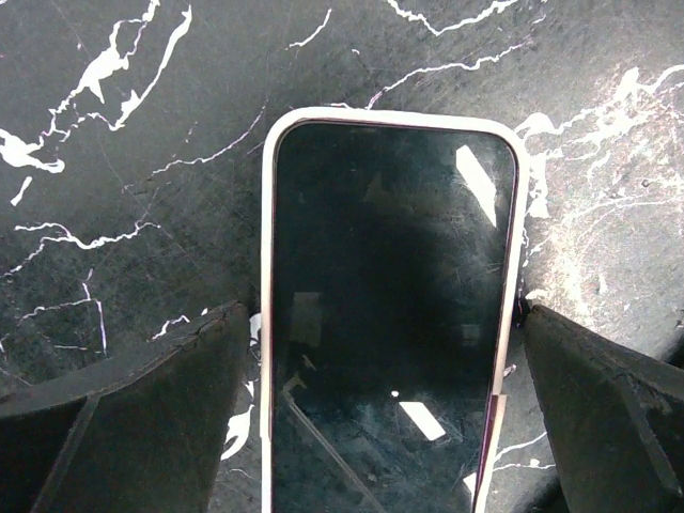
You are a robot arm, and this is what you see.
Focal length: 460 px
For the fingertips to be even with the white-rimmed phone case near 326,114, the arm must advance 0.034 metres.
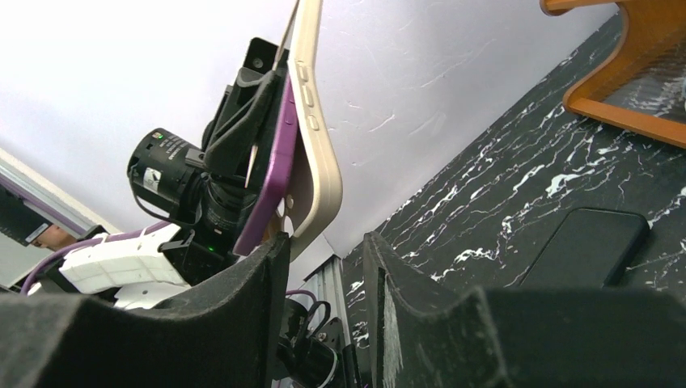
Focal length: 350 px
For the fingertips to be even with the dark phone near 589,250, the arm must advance 0.089 metres.
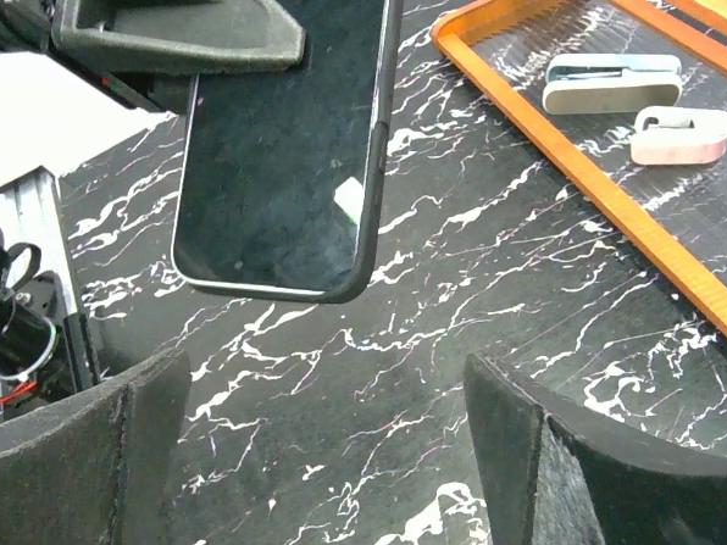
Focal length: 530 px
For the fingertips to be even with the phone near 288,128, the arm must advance 0.076 metres.
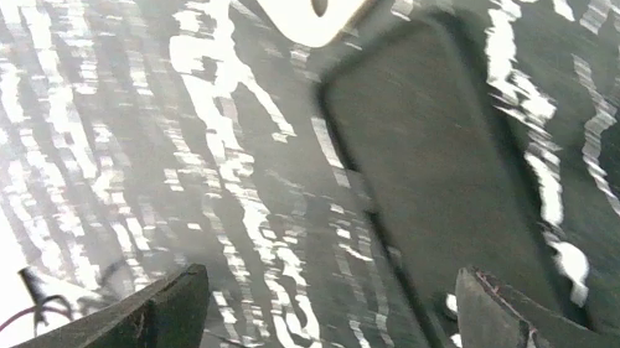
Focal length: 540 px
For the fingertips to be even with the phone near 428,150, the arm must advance 0.074 metres.
